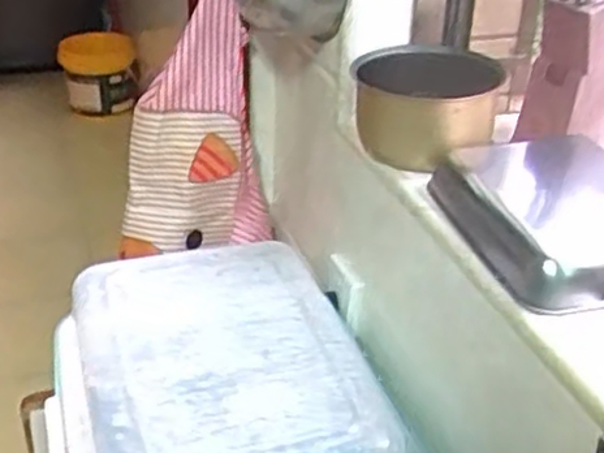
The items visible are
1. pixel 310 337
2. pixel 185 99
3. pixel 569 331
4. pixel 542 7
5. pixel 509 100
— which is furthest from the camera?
pixel 185 99

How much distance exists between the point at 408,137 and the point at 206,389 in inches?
14.90

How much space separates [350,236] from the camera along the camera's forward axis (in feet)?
4.096

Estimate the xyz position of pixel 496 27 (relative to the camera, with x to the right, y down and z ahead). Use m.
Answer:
(0.244, -0.249, 1.070)

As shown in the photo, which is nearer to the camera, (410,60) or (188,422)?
(188,422)

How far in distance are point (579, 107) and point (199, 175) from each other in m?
0.537

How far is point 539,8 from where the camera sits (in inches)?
40.28

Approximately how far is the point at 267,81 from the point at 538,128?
382mm

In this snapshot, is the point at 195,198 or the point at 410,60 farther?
the point at 195,198

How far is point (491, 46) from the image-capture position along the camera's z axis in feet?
3.552

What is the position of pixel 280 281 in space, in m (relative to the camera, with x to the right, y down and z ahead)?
(-0.024, 0.061, 0.957)

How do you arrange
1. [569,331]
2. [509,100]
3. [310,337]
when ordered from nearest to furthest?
[569,331]
[310,337]
[509,100]

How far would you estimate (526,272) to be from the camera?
74.3 cm

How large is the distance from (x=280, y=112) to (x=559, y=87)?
398 mm

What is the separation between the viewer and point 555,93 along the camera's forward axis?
1.021m

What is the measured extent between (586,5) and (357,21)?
0.890 feet

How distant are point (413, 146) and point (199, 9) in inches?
14.76

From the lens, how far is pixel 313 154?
1217mm

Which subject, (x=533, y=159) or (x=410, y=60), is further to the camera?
(x=410, y=60)

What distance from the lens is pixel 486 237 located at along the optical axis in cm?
80.5

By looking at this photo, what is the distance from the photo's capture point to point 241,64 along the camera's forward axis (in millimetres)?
1217

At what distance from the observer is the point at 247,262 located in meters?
0.980

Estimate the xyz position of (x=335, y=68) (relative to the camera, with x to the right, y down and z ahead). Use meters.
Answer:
(0.041, -0.195, 1.060)
